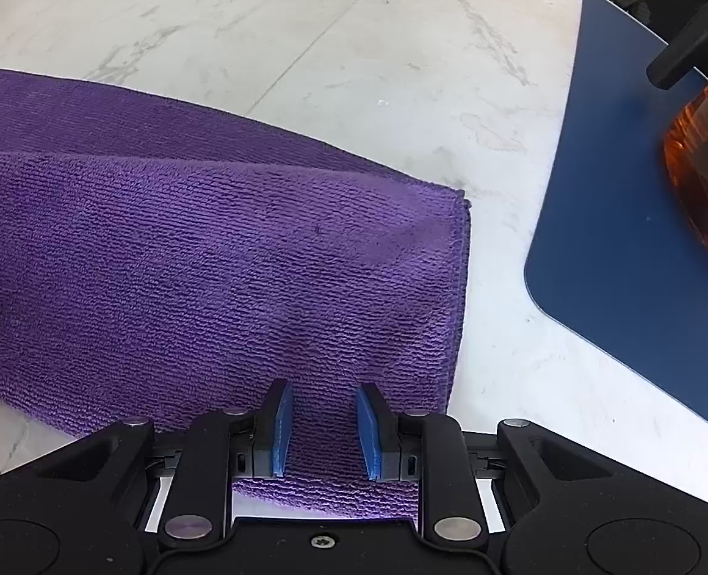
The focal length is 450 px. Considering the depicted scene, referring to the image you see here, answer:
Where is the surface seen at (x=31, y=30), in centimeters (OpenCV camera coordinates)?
(-21.2, -17.4, 21.2)

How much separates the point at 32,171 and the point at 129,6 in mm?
154

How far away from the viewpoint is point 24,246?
14.8 cm

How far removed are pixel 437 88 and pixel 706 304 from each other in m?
0.215

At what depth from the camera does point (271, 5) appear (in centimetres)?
24.6

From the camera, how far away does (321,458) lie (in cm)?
14.4

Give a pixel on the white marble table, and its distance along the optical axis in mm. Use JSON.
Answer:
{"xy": [255, 9], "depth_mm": 242}

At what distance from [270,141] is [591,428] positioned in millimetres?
201

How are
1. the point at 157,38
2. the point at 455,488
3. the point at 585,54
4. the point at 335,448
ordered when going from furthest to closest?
the point at 585,54 > the point at 157,38 > the point at 335,448 > the point at 455,488

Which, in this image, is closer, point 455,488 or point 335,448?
point 455,488

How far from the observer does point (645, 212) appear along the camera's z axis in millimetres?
240

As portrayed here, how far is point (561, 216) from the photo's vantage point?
22.3cm

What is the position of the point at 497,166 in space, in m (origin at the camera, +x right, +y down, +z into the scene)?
(0.076, -0.063, 0.226)

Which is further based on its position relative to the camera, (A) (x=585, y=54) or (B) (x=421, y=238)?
(A) (x=585, y=54)

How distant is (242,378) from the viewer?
15.9cm

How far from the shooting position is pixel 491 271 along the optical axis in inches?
7.96

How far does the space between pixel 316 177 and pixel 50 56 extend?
0.191 meters

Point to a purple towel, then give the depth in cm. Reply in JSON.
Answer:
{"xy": [145, 229], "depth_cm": 17.0}

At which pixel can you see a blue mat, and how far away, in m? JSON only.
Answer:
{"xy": [639, 229], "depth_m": 0.233}

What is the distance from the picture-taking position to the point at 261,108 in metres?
0.213
